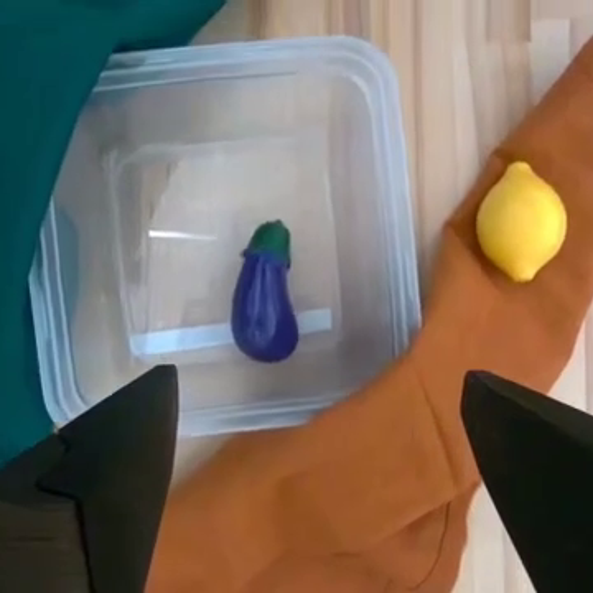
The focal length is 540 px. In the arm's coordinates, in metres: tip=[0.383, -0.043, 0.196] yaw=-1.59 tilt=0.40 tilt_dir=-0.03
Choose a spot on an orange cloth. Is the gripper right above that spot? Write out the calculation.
Orange cloth: pixel (402, 462)
Going straight down, the gripper lands at: (285, 352)
Error right in the picture ≈ 0.053 m
Error up in the picture ≈ -0.049 m
Picture right, in the arm's axes = (cos(yaw), sin(yaw)) = (cos(-1.59), sin(-1.59)) = (-0.019, -1.000)
Picture up, in the arm's axes = (-sin(yaw), cos(yaw)) = (1.000, -0.019)
Move = error right × picture right + error up × picture up = 0.053 × (-0.019, -1.000) + (-0.049) × (1.000, -0.019) = (-0.050, -0.052) m
Goal = tip + move = (0.383, -0.043) + (-0.050, -0.052) = (0.333, -0.095) m
Distance to move = √((-0.050)² + (-0.052)²) = 0.072 m
Lined up (within 0.02 m)? 0.072 ≥ 0.02, so no
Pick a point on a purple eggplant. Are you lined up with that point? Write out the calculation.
Purple eggplant: pixel (267, 305)
Going straight down, the gripper lands at: (285, 352)
Error right in the picture ≈ -0.009 m
Error up in the picture ≈ 0.024 m
Picture right, in the arm's axes = (cos(yaw), sin(yaw)) = (cos(-1.59), sin(-1.59)) = (-0.019, -1.000)
Picture up, in the arm's axes = (-sin(yaw), cos(yaw)) = (1.000, -0.019)
Move = error right × picture right + error up × picture up = -0.009 × (-0.019, -1.000) + 0.024 × (1.000, -0.019) = (0.024, 0.009) m
Goal = tip + move = (0.383, -0.043) + (0.024, 0.009) = (0.407, -0.034) m
Distance to move = √(0.024² + 0.009²) = 0.026 m
Lined up (within 0.02 m)? 0.026 ≥ 0.02, so no
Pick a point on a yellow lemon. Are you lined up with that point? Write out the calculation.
Yellow lemon: pixel (521, 223)
Going straight down, the gripper lands at: (285, 352)
Error right in the picture ≈ 0.121 m
Error up in the picture ≈ 0.066 m
Picture right, in the arm's axes = (cos(yaw), sin(yaw)) = (cos(-1.59), sin(-1.59)) = (-0.019, -1.000)
Picture up, in the arm's axes = (-sin(yaw), cos(yaw)) = (1.000, -0.019)
Move = error right × picture right + error up × picture up = 0.121 × (-0.019, -1.000) + 0.066 × (1.000, -0.019) = (0.064, -0.122) m
Goal = tip + move = (0.383, -0.043) + (0.064, -0.122) = (0.447, -0.165) m
Distance to move = √(0.064² + (-0.122)²) = 0.138 m
Lined up (within 0.02 m)? 0.138 ≥ 0.02, so no
